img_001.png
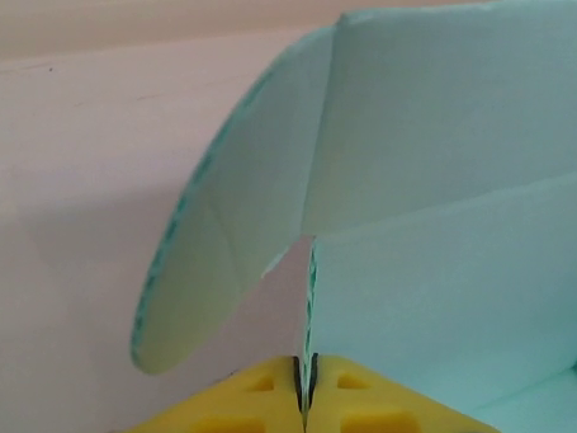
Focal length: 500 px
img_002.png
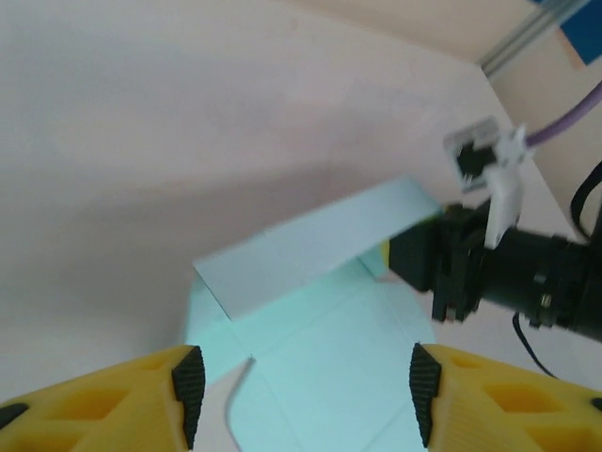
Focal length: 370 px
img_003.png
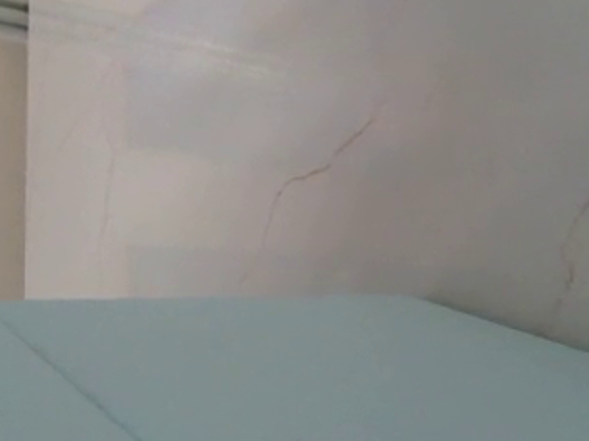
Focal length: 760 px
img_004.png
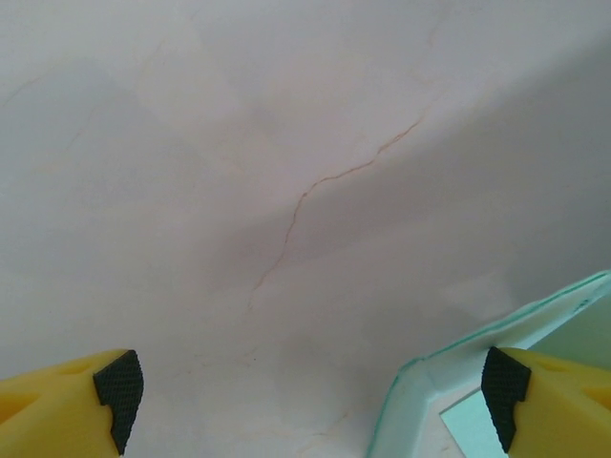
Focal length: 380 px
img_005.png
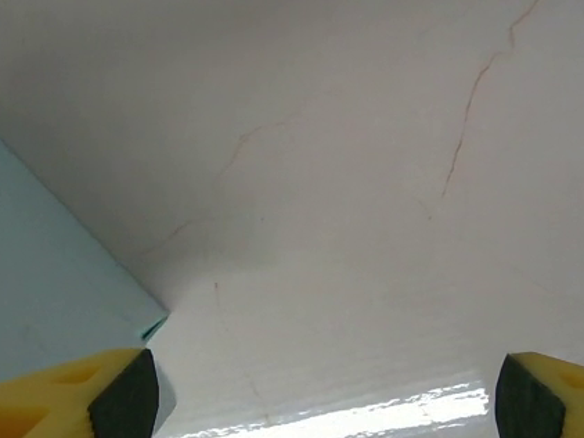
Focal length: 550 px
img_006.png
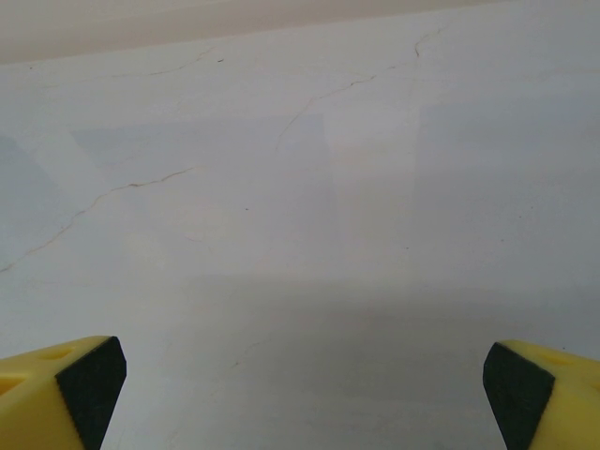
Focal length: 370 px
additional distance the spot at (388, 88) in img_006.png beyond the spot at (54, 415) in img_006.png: 21.5 centimetres
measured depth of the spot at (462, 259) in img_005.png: 26.2 centimetres
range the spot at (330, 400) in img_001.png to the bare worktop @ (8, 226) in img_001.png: 23.6 centimetres
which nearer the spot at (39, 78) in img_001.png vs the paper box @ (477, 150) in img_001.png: the paper box @ (477, 150) in img_001.png
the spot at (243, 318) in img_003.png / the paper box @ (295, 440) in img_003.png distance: 7.8 centimetres
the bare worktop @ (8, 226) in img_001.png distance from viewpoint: 25.6 centimetres
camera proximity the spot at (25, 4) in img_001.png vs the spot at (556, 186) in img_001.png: the spot at (556, 186) in img_001.png
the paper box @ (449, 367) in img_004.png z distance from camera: 15.9 centimetres
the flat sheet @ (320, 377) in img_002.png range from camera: 28.7 centimetres
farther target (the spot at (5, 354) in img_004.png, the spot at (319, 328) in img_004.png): the spot at (5, 354) in img_004.png
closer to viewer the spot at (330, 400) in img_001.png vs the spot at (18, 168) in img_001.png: the spot at (330, 400) in img_001.png
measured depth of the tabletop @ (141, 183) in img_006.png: 26.9 centimetres
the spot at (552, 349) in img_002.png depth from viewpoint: 44.9 centimetres
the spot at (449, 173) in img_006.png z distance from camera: 21.9 centimetres
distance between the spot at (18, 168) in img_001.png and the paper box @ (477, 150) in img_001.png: 26.8 centimetres
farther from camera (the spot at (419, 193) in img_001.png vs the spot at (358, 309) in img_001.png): the spot at (358, 309) in img_001.png
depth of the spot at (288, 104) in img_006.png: 29.6 centimetres
